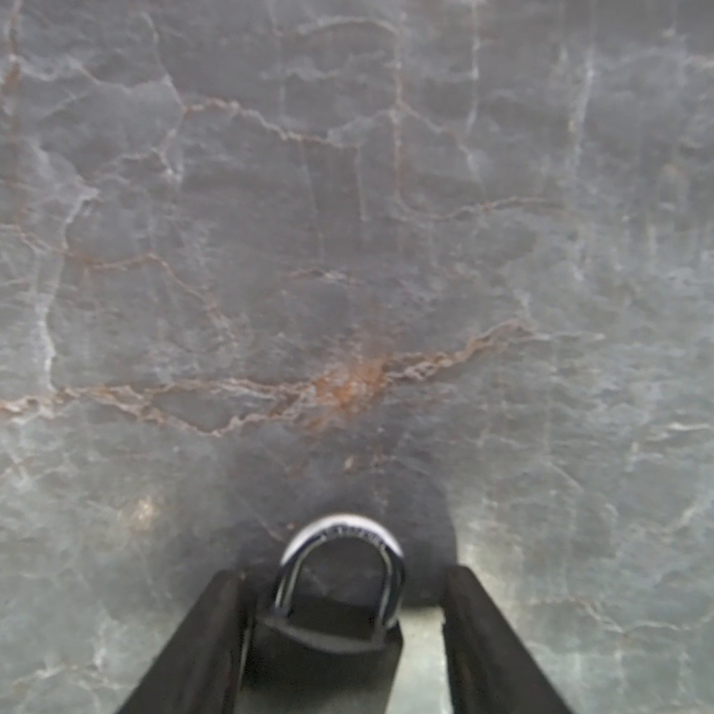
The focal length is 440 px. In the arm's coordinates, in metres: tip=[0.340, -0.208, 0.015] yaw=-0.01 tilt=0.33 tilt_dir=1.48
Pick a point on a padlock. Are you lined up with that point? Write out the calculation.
Padlock: pixel (324, 647)
Where the gripper would land: (331, 601)
Offset right in the picture ~ -0.001 m
Offset up in the picture ~ -0.003 m
Picture right, in the arm's axes = (cos(yaw), sin(yaw)) = (cos(-0.01), sin(-0.01)) = (1.000, -0.010)
Picture up, in the arm's axes = (-sin(yaw), cos(yaw)) = (0.010, 1.000)
Move = offset right * picture right + offset up * picture up = -0.001 * (1.000, -0.010) + (-0.003) * (0.010, 1.000) = (-0.001, -0.003) m
Target = tip + move = (0.340, -0.208) + (-0.001, -0.003) = (0.339, -0.211) m
Length of the move = sqrt((-0.001)**2 + (-0.003)**2) = 0.003 m
Lined up (within 0.02 m)? 0.003 < 0.02, so yes
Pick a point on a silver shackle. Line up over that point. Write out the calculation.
Silver shackle: pixel (341, 525)
Where the gripper would land: (331, 601)
Offset right in the picture ~ 0.003 m
Offset up in the picture ~ 0.014 m
Picture right, in the arm's axes = (cos(yaw), sin(yaw)) = (cos(-0.01), sin(-0.01)) = (1.000, -0.010)
Picture up, in the arm's axes = (-sin(yaw), cos(yaw)) = (0.010, 1.000)
Move = offset right * picture right + offset up * picture up = 0.003 * (1.000, -0.010) + 0.014 * (0.010, 1.000) = (0.003, 0.014) m
Target = tip + move = (0.340, -0.208) + (0.003, 0.014) = (0.343, -0.194) m
Length of the move = sqrt(0.003**2 + 0.014**2) = 0.014 m
Lined up to begin with (within 0.02 m)? 0.014 < 0.02, so yes
